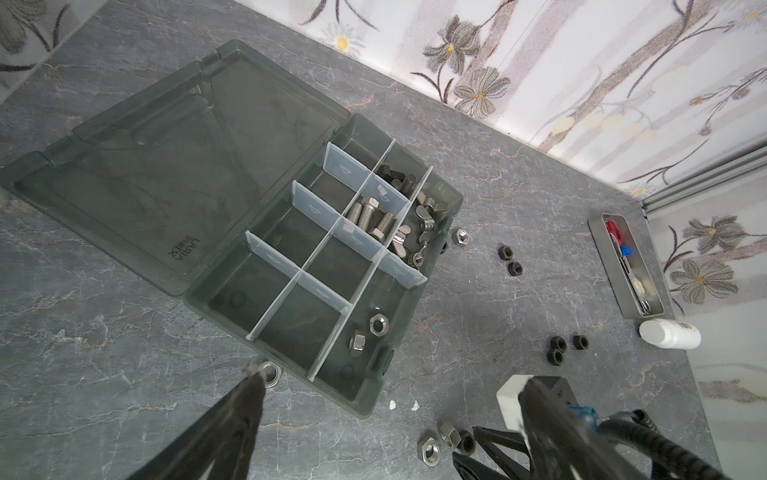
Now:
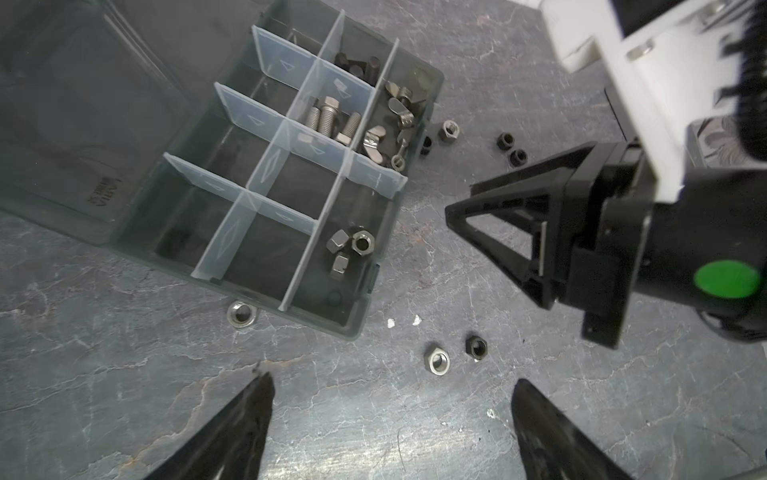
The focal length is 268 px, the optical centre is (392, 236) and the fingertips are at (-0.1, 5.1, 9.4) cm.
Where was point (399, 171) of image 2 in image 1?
[419, 269]
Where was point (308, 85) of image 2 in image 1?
[360, 190]
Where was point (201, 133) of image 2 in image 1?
[271, 213]
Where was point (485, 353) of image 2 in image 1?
[473, 450]
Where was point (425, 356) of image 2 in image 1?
[419, 444]
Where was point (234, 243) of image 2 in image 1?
[276, 308]
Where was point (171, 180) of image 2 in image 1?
[240, 249]
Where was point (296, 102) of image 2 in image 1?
[350, 204]
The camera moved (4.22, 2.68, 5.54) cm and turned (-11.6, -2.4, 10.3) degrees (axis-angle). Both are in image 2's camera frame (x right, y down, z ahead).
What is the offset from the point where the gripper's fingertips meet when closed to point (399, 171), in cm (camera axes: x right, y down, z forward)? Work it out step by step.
Same point in image 1: (419, 269)
Lens distortion: small, but non-square pixels can throw off triangulation
Depth ~ 31.1 cm
Right of the camera ~ 0.9 cm
Down from the camera ~ -7.1 cm
Offset = (right, down, depth) - fingertips = (0.9, -7.1, 31.1) - (-0.1, 5.1, 9.4) = (1.0, -12.2, 21.7) cm
Between the fingers? no
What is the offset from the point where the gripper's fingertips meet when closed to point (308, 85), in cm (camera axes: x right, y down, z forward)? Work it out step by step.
Same point in image 1: (360, 190)
Lens distortion: small, but non-square pixels can throw off triangulation
Depth ~ 26.6 cm
Right of the camera ~ -8.3 cm
Down from the camera ~ -14.1 cm
Offset = (right, down, depth) - fingertips = (-8.3, -14.1, 26.6) - (-0.1, 5.1, 9.4) = (-8.2, -19.2, 17.2) cm
Between the fingers? no
